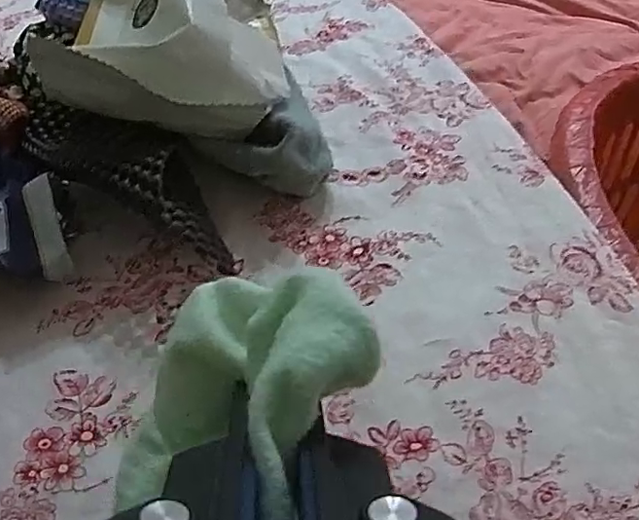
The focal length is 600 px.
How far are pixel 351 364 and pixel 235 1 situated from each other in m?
0.205

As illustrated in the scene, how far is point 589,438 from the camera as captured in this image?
0.147m

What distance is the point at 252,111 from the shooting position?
0.199 metres

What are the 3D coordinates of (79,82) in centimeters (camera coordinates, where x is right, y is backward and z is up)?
(-8.1, -18.5, 6.0)

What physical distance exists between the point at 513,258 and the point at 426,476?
3.39 inches

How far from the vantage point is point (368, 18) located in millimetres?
348

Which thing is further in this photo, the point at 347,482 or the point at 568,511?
the point at 568,511

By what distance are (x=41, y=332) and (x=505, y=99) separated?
0.717 meters

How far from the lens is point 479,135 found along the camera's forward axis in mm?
249

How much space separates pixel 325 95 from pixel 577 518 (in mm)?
214

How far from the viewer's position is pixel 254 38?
231 mm

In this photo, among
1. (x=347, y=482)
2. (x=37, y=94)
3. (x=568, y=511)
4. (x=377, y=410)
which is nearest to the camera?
(x=347, y=482)

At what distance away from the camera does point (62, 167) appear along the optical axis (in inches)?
7.87

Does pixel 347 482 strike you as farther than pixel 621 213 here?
No

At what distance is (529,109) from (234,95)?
0.647 metres

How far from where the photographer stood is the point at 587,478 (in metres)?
0.139

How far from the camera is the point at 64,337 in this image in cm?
17.7

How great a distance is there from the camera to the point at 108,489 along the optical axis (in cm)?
14.1

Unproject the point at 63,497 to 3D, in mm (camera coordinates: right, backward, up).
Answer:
(-66, -138, -63)

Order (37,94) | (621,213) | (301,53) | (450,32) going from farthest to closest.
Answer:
(450,32) → (621,213) → (301,53) → (37,94)

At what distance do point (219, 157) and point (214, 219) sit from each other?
23mm

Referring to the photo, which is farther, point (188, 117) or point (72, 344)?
point (188, 117)

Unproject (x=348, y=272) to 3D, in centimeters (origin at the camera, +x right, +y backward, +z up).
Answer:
(1.0, -19.5, -0.4)
